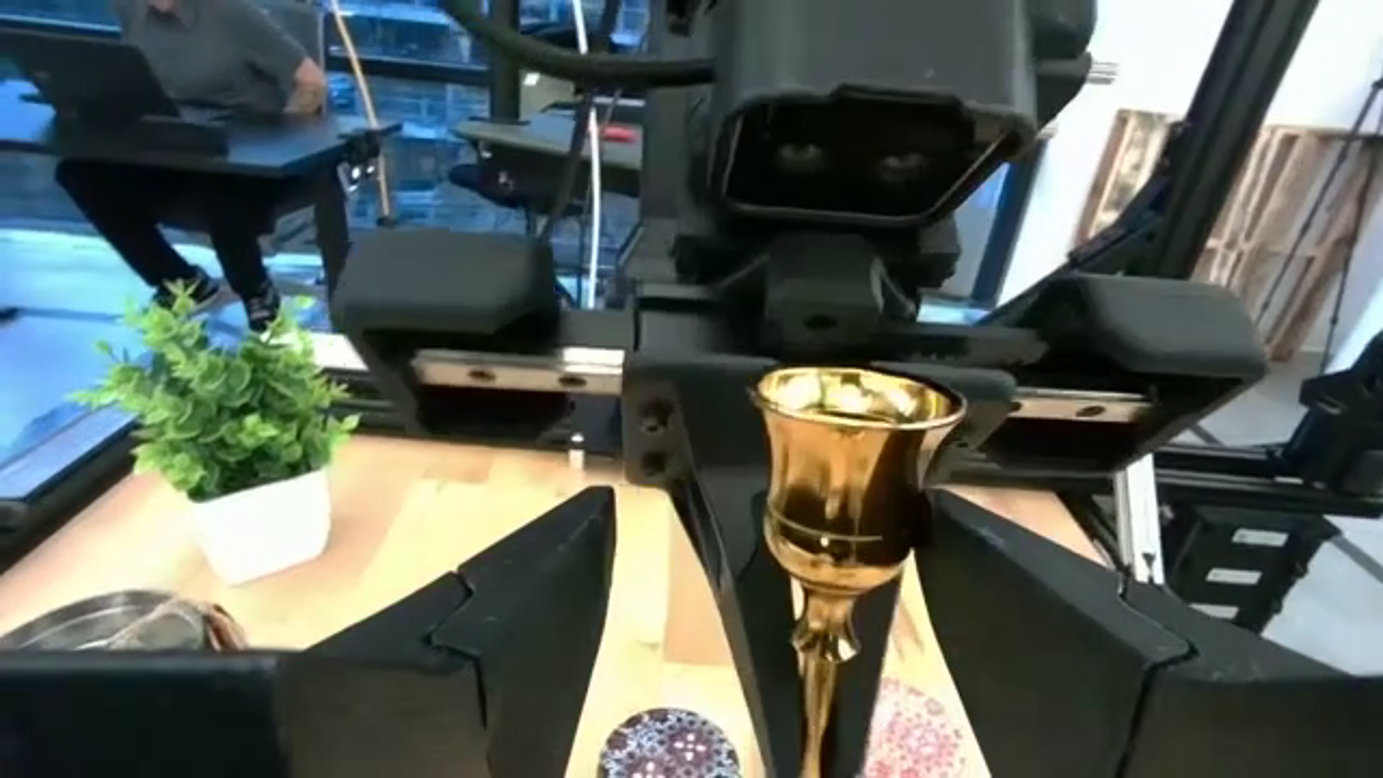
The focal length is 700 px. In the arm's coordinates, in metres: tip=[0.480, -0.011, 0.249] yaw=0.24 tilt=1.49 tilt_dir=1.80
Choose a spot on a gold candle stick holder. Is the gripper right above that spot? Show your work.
Gold candle stick holder: pixel (861, 528)
Where the gripper would land: (762, 518)
Offset right in the image ≈ 0.015 m
Offset up in the image ≈ -0.002 m
Image right, in the arm's axes = (cos(yaw), sin(yaw)) = (cos(0.24), sin(0.24)) = (0.971, 0.238)
Image up, in the arm's axes = (-sin(yaw), cos(yaw)) = (-0.238, 0.971)
Move = offset right * image right + offset up * image up = 0.015 * (0.971, 0.238) + (-0.002) * (-0.238, 0.971) = (0.015, 0.002) m
Target = tip + move = (0.480, -0.011) + (0.015, 0.002) = (0.495, -0.009) m
Distance to move = sqrt(0.015^2 + 0.002^2) = 0.015 m
Lined up (within 0.02 m)? 0.015 < 0.02, so yes
